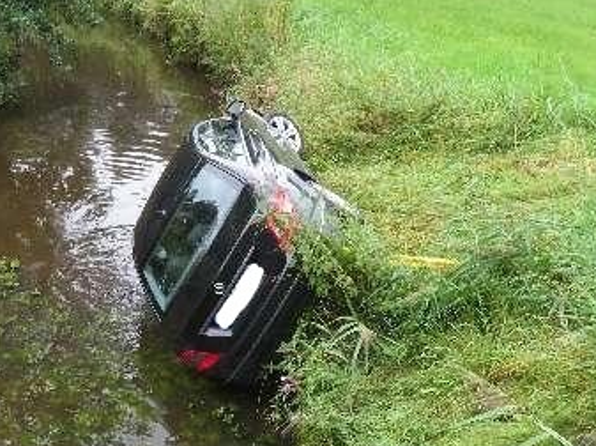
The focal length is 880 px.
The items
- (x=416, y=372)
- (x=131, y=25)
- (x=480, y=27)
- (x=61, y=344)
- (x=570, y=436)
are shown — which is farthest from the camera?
(x=131, y=25)

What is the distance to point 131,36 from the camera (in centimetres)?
1783

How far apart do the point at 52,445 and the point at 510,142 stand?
5222mm

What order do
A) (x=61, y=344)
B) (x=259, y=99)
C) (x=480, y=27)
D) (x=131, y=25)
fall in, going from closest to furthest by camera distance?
1. (x=61, y=344)
2. (x=259, y=99)
3. (x=480, y=27)
4. (x=131, y=25)

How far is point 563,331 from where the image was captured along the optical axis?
4.86 metres

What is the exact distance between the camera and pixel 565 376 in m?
4.45

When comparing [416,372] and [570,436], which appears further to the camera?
[416,372]

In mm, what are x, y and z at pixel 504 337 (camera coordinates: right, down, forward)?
(1174, 649, 5041)

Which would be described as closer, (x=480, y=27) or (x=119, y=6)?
(x=480, y=27)

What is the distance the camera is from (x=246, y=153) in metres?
6.04

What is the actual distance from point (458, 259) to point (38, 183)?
6.36 metres

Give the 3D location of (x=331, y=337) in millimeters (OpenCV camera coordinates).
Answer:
(206, 703, 5434)

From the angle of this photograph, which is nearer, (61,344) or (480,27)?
(61,344)

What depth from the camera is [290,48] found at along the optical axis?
1243 centimetres

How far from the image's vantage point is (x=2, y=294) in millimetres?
7535

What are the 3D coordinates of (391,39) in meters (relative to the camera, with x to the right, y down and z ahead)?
(1.34, -2.62, 12.73)

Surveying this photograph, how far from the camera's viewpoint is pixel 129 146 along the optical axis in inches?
459

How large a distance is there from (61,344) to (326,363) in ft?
8.26

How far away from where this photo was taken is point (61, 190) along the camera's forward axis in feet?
33.4

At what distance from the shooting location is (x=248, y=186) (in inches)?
214

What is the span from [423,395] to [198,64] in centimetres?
1104

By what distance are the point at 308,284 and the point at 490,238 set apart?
1.17 m

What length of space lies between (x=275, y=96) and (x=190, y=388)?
18.2ft
